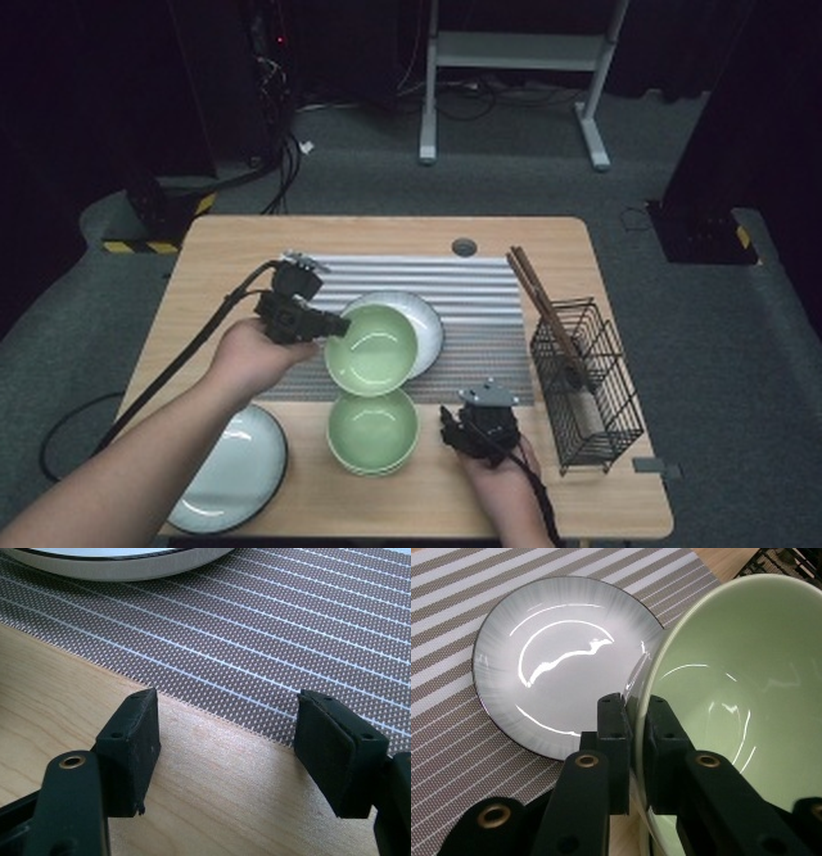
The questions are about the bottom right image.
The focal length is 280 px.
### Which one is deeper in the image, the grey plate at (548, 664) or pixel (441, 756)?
The grey plate at (548, 664) is more distant.

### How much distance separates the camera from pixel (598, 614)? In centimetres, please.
Approximately 28.4 centimetres.

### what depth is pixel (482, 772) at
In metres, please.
About 0.224 metres.

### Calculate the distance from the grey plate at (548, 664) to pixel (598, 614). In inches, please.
Best guess: 2.9 inches.

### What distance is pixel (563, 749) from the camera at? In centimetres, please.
Roughly 22.7 centimetres.

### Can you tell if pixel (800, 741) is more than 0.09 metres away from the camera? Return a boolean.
true

